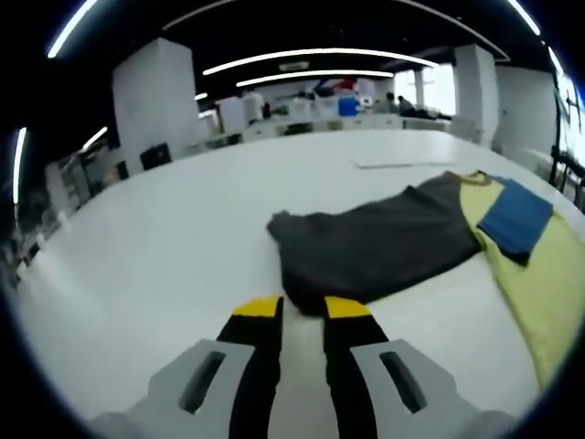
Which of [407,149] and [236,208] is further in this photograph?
[407,149]

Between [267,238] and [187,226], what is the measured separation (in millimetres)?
137

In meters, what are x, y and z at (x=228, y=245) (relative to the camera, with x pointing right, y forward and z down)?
(-0.078, 0.202, 0.034)

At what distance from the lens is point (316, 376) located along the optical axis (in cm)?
8.1

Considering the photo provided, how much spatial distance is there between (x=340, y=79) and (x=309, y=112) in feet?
14.92

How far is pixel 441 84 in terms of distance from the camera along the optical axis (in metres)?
3.21

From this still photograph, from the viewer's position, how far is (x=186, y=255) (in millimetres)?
192

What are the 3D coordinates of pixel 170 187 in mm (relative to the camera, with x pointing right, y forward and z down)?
(-367, 458, -75)

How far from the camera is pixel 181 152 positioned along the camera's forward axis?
2.13m

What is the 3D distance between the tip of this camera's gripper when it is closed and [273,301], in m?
0.03

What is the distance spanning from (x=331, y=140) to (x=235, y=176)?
1.319ft

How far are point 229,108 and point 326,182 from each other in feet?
7.04

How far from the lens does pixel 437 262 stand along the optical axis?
13.2 centimetres

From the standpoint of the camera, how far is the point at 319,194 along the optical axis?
0.28 meters

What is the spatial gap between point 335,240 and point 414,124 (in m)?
3.08

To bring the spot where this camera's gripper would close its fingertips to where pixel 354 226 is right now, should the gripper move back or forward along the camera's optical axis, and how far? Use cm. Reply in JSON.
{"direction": "forward", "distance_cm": 6.2}

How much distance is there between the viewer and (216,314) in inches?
4.94

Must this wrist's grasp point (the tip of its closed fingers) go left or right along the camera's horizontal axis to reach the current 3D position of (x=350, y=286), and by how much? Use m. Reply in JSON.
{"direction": "right", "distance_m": 0.037}

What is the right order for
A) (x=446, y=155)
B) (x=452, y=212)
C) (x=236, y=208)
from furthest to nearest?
1. (x=446, y=155)
2. (x=236, y=208)
3. (x=452, y=212)

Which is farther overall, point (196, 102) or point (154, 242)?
point (196, 102)

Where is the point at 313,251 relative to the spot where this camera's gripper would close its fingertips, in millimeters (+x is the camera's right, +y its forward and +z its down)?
(13, 31, -21)

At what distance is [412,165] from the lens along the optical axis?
14.05 inches

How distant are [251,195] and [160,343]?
25.6 cm

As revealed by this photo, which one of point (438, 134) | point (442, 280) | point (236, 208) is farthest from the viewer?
point (438, 134)

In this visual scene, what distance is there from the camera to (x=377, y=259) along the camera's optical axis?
14.6 centimetres

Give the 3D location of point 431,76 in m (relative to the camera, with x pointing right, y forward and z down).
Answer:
(3.669, 3.401, -3.847)

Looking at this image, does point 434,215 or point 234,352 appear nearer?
point 234,352
